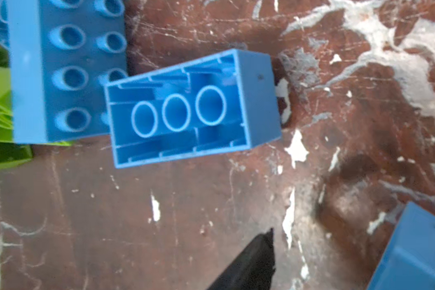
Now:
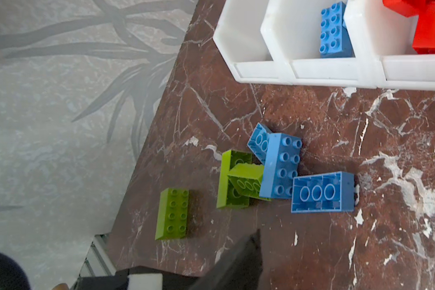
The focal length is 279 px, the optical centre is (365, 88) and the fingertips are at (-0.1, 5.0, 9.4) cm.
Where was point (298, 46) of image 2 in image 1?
out of view
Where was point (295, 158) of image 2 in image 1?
[109, 40]
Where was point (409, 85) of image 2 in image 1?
out of view
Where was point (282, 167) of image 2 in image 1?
[67, 63]
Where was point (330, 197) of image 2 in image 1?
[215, 117]
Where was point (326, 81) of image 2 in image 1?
out of view
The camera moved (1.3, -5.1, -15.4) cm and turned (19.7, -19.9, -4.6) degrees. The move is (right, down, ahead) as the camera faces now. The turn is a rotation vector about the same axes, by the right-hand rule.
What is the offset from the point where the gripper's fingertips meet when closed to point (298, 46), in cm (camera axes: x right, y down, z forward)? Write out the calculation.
In image 1: out of view, so can't triangulate
Estimated depth ~ 32.2 cm
Right of the camera ~ -7.8 cm
Down from the camera ~ -4.5 cm
Offset = (right, down, depth) - fingertips = (-7.8, -4.5, 32.2) - (-0.1, 5.0, 9.4) = (-7.7, -9.5, 22.8) cm
Between the fingers? no
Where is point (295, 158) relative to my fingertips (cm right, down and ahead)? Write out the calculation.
In image 1: (109, 40)
Lens distortion: small
With the camera's turn undone = (109, 40) rotated by (-19.7, 19.9, 4.6) degrees = (250, 125)
Disparity in x = 250 - 295 = -45 px
Pixels from centre = 250 - 365 = -115 px
Depth = (focal length * move right - pixels from centre * move ahead) / disparity = (279 * 1.3 - (-115) * (-15.4)) / (-45) = (362.7 - 1771) / (-45) = -1408.3 / (-45) = 31.3 cm
Right of the camera ~ -7.9 cm
Down from the camera ~ 7.3 cm
Offset = (right, down, depth) - fingertips = (-7.9, 7.3, 31.3) - (-0.1, 5.0, 9.4) = (-7.8, 2.3, 21.9) cm
Between the fingers? no
